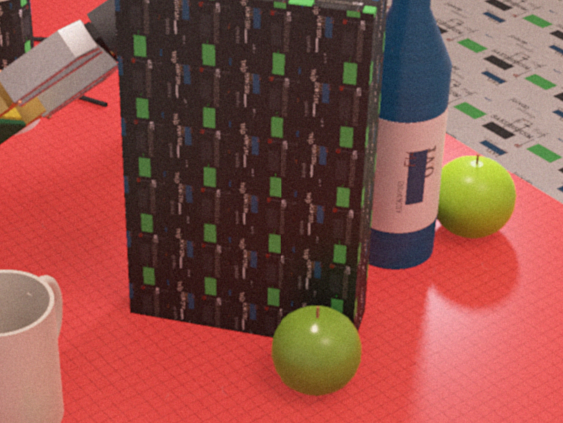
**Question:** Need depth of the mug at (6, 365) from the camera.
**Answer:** 1.01 metres

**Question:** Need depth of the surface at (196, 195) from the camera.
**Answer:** 1.11 metres

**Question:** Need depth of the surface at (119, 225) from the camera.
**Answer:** 1.30 metres

